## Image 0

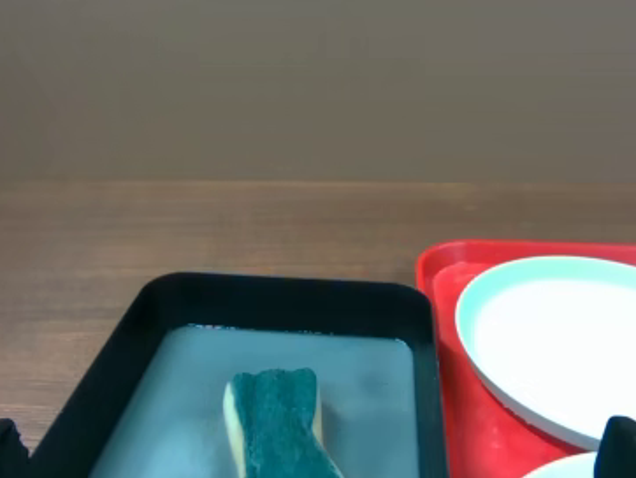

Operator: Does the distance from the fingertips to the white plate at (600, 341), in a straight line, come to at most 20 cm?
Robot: Nope
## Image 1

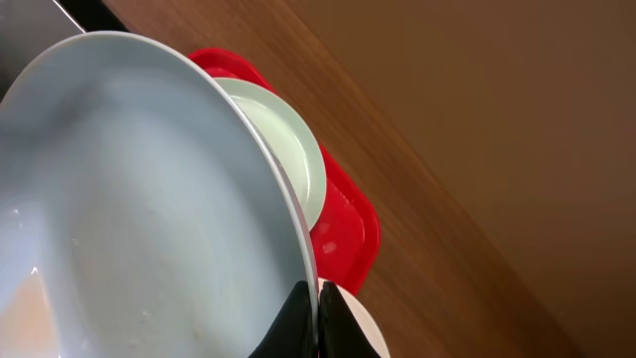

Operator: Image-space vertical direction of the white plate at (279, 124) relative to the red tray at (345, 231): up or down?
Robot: Up
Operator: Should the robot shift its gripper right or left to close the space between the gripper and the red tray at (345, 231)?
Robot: Right
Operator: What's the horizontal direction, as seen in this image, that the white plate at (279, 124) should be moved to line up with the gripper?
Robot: Right
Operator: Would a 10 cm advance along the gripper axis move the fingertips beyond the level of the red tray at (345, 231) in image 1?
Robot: Nope
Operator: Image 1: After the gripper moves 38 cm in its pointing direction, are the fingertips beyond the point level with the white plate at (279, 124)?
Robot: Yep
